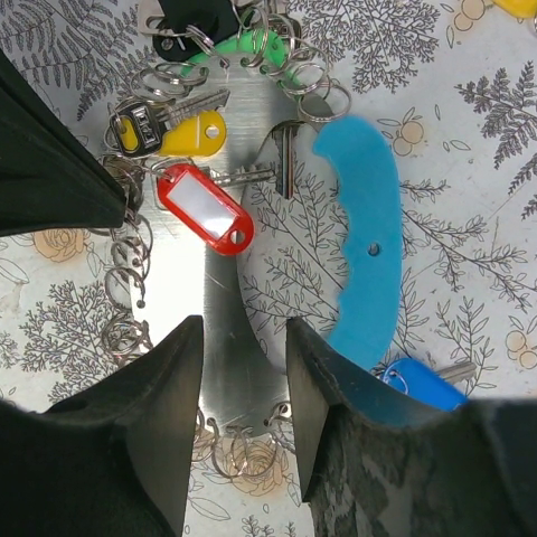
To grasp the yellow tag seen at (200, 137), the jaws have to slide left.
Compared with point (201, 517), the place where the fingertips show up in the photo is higher.
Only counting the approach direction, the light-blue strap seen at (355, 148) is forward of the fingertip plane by 3.4 in.
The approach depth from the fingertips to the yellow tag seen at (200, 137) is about 3.4 in.
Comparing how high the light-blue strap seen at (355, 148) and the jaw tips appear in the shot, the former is higher.
